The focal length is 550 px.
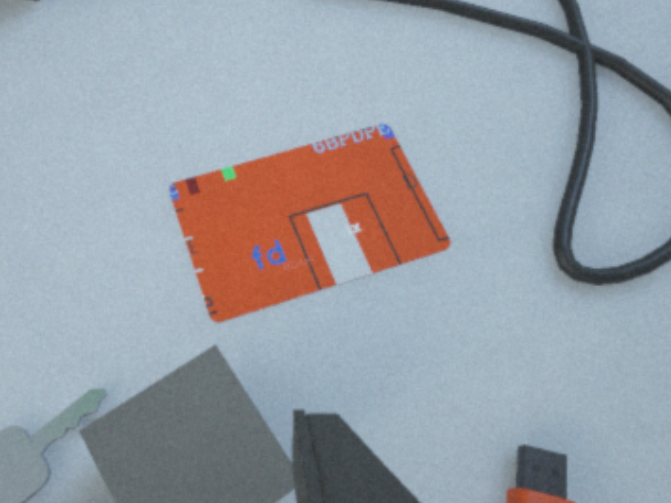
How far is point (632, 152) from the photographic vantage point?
0.23 metres

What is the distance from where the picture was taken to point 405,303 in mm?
186

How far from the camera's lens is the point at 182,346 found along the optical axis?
0.548ft

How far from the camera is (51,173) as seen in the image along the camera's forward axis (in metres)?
0.18

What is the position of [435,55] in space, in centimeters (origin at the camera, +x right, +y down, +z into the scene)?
(3.8, -7.9, 23.1)

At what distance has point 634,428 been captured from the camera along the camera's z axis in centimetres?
18.3

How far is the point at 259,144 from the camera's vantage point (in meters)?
0.20

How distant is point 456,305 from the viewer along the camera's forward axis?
0.620ft

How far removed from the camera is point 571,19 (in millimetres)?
244

